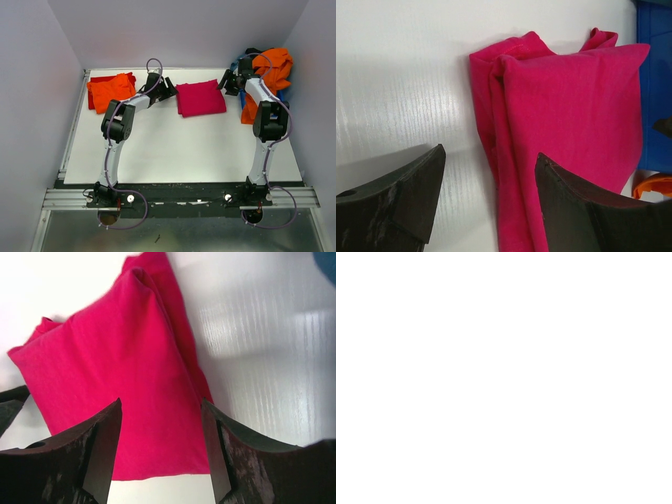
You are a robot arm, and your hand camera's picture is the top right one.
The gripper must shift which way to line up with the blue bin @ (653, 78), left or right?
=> right
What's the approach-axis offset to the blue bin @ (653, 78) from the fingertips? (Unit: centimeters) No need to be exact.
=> 24 centimeters
